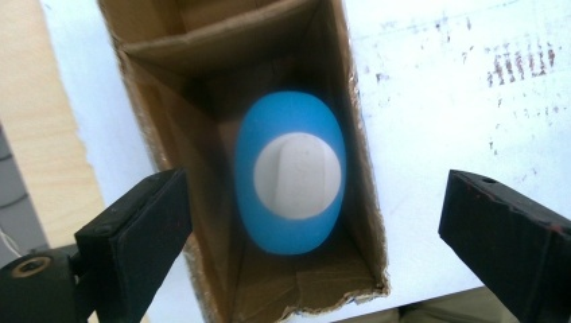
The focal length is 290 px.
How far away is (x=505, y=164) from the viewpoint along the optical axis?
324 millimetres

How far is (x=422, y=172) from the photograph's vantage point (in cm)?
31.8

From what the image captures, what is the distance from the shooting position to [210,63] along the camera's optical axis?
0.663 ft

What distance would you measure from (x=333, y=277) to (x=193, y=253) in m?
0.082

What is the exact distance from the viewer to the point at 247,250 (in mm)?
243

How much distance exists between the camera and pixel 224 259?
0.630 ft

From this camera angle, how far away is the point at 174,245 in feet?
0.283

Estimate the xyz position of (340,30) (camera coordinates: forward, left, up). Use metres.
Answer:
(0.131, -0.025, 0.060)

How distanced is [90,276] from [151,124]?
89 mm

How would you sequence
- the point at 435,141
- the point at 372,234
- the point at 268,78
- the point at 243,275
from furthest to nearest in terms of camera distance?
the point at 435,141, the point at 268,78, the point at 243,275, the point at 372,234

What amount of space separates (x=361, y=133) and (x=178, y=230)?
0.092 metres

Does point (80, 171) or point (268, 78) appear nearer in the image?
point (268, 78)

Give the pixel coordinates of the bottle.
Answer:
[292, 225]

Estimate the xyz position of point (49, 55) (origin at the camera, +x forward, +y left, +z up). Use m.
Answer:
(0.295, 0.240, 0.108)

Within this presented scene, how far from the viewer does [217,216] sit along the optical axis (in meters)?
0.205

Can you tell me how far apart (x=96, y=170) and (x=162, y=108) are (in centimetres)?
20.7

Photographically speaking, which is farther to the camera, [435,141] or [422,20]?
[435,141]

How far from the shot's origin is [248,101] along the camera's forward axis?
29.5cm
